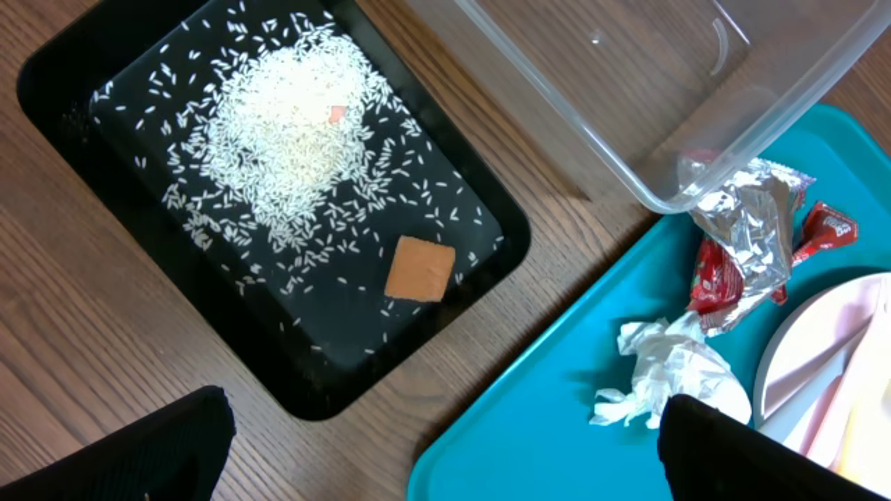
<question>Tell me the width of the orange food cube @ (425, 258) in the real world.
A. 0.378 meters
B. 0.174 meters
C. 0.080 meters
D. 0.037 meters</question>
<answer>D</answer>
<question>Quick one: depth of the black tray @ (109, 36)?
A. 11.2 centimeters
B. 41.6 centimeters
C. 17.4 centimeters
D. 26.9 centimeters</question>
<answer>D</answer>
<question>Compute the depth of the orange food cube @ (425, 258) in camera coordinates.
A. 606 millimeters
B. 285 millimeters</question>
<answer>B</answer>
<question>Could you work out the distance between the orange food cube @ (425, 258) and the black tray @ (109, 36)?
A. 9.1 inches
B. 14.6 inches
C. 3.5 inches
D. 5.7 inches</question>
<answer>A</answer>
